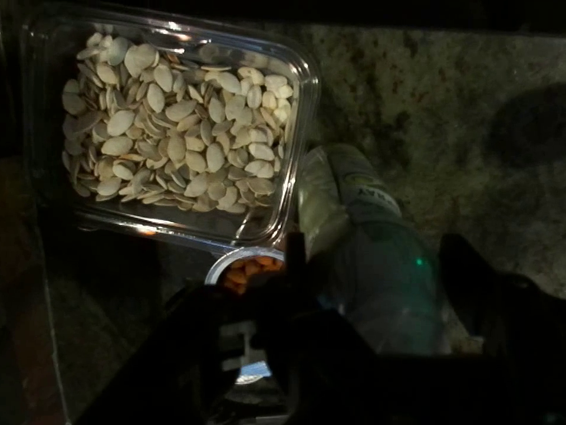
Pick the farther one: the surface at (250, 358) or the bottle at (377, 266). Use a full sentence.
Given the surface at (250, 358) and the bottle at (377, 266), the farther one from the lens is the bottle at (377, 266).
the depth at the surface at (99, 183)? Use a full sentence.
Seen from the camera, the surface at (99, 183) lies at a depth of 29.2 cm.
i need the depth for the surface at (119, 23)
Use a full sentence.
The range from the camera to the surface at (119, 23) is 26.5 cm.
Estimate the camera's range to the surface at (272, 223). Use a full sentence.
The camera sees the surface at (272, 223) at a depth of 30.5 cm.
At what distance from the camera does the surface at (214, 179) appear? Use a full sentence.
From where the picture was taken, the surface at (214, 179) is about 30.0 cm away.
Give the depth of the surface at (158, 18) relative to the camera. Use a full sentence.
The distance from the camera to the surface at (158, 18) is 26.7 cm.
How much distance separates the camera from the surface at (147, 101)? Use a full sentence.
From the viewpoint of this photo, the surface at (147, 101) is 28.6 cm away.
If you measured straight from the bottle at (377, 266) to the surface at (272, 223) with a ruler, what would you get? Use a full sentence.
The direct distance between the bottle at (377, 266) and the surface at (272, 223) works out to 16.4 cm.
